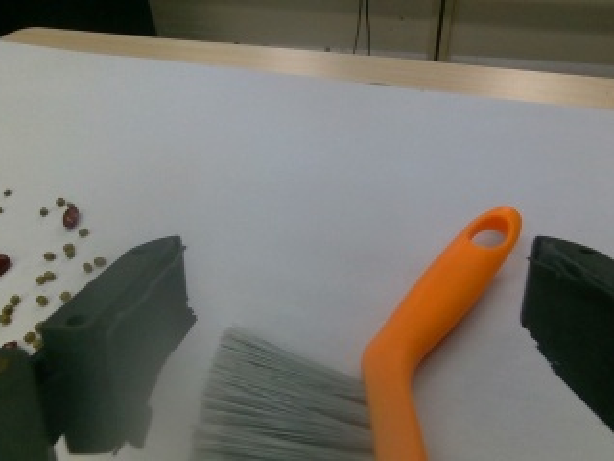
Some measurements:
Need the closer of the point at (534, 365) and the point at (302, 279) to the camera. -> the point at (534, 365)
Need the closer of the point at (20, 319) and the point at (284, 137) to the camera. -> the point at (20, 319)
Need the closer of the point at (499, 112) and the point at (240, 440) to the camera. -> the point at (240, 440)
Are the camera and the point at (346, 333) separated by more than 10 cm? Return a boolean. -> true
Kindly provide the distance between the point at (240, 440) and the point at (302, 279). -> 7.7 cm
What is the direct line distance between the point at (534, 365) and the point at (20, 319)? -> 23.0 cm
